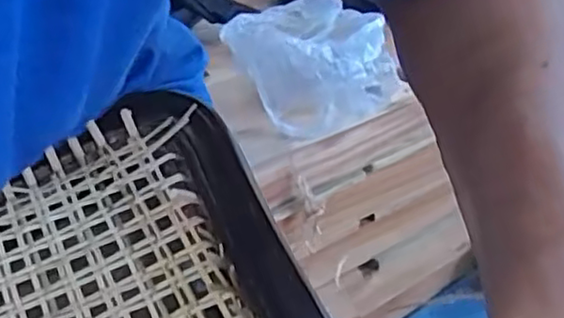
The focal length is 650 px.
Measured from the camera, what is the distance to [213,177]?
345 mm

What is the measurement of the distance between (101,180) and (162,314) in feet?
0.303

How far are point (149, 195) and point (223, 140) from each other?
0.049 metres

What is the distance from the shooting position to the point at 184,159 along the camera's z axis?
0.359 metres

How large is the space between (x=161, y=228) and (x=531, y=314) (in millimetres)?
192

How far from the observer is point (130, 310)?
0.303 m

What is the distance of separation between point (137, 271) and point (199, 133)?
0.086 meters

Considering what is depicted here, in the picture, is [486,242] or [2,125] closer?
[486,242]

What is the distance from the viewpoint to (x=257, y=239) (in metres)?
0.317

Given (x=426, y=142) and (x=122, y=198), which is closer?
(x=122, y=198)

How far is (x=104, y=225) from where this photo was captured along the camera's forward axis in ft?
1.096

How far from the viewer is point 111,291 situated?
0.310m

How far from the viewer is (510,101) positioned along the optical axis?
24.4cm

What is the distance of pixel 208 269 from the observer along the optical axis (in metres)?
0.313

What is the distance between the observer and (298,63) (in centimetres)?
56.6

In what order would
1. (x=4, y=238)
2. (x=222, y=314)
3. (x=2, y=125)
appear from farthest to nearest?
(x=4, y=238) → (x=222, y=314) → (x=2, y=125)

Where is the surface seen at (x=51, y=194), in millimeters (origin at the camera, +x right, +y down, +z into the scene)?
(-127, 19, 352)

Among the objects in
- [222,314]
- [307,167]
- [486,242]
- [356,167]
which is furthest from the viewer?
[356,167]

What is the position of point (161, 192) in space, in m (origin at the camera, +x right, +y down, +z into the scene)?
(-0.064, 0.018, 0.344)

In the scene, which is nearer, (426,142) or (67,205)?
(67,205)

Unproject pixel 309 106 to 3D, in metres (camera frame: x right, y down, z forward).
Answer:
(0.025, -0.048, 0.593)

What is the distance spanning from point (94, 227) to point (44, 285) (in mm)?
39

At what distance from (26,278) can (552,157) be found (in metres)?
0.242
